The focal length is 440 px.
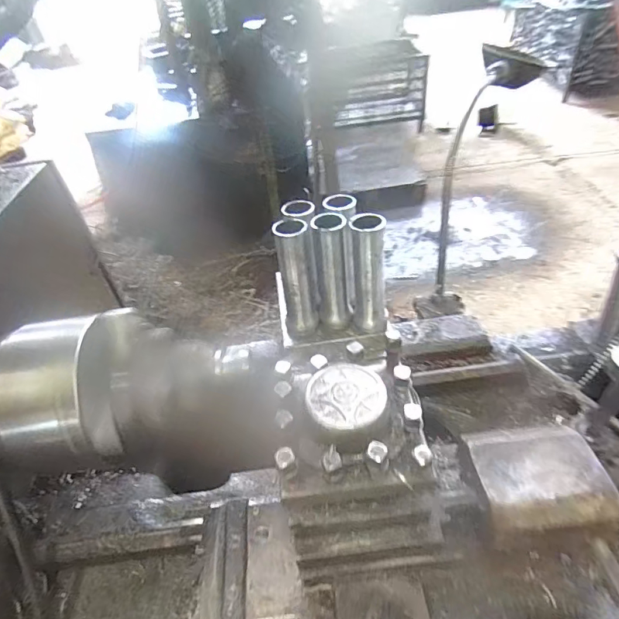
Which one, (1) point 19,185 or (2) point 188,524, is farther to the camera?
(1) point 19,185

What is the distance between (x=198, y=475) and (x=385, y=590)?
1.471 feet

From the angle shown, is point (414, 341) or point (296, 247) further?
point (414, 341)

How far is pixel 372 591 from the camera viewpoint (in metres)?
0.478

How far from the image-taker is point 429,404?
0.793m

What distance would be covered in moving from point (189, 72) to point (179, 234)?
32.44 inches

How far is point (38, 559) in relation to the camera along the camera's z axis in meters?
0.574

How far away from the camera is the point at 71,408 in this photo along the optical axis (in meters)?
0.510

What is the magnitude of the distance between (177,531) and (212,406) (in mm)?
266

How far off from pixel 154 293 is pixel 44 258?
826mm

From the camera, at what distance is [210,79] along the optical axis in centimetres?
219.9

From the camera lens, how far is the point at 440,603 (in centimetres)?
47.4

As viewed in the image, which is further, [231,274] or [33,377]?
[231,274]

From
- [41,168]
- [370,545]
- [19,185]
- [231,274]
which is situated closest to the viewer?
[370,545]

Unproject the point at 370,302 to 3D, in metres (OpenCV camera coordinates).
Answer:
(0.098, -0.011, 0.706)

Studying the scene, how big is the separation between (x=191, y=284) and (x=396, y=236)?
1.191m

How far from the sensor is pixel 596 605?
1.521ft

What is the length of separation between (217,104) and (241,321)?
1.086 metres

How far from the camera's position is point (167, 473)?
0.792 m

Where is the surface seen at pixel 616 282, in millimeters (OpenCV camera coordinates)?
(473, -41, 679)

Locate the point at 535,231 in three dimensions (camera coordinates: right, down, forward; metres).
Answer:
(1.242, -0.428, 2.440)

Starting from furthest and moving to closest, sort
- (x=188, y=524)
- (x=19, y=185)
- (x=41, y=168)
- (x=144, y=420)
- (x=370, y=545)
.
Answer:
(x=41, y=168) → (x=19, y=185) → (x=188, y=524) → (x=144, y=420) → (x=370, y=545)

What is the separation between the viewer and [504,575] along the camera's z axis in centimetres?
48.8
